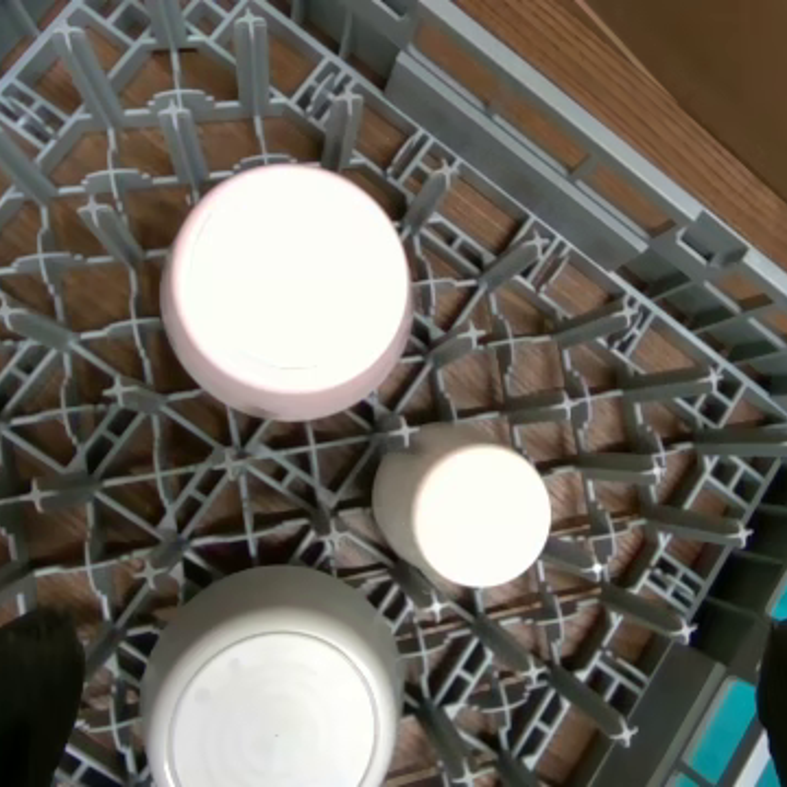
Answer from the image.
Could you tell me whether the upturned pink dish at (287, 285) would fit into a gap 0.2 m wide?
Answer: yes
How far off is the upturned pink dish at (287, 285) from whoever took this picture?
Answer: approx. 11.7 in
